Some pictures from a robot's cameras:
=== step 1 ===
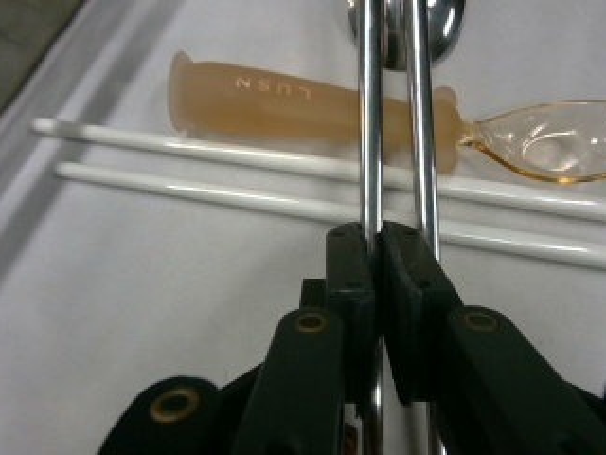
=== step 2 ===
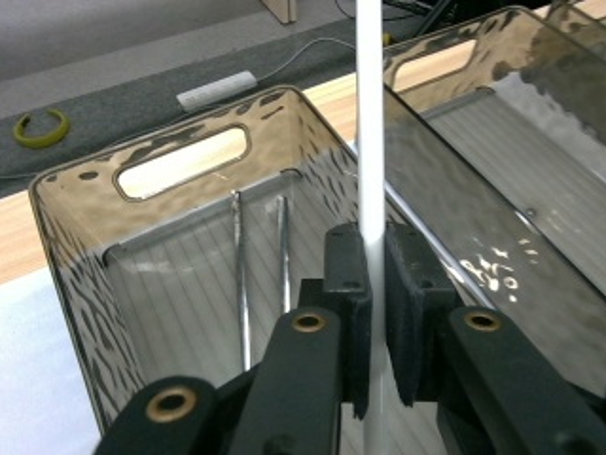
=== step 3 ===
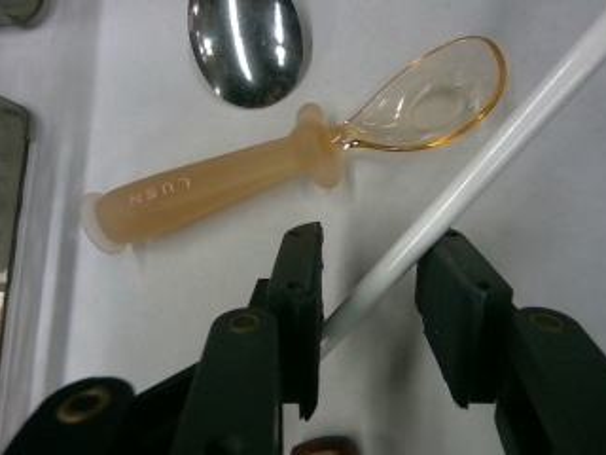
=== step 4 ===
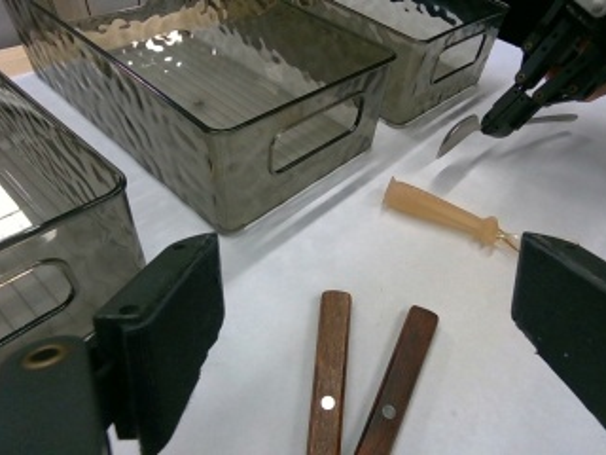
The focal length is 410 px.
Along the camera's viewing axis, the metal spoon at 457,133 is 31.3 cm out.
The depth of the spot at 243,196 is 23.9 cm.
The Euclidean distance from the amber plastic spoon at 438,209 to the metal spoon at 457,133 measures 8.3 cm.
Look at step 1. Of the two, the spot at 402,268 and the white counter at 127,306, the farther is the white counter at 127,306.
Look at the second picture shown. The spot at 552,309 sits 20.2 cm from the camera.
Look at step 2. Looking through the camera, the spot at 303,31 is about 163.3 cm away.
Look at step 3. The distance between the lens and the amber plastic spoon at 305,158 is 12.1 cm.
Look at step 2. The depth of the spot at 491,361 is 5.7 cm.
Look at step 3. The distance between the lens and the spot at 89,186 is 15.4 cm.
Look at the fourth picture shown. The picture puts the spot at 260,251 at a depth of 24.9 cm.
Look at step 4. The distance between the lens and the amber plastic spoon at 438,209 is 26.8 cm.
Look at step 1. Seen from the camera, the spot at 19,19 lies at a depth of 11.3 cm.
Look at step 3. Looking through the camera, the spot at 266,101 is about 13.8 cm away.
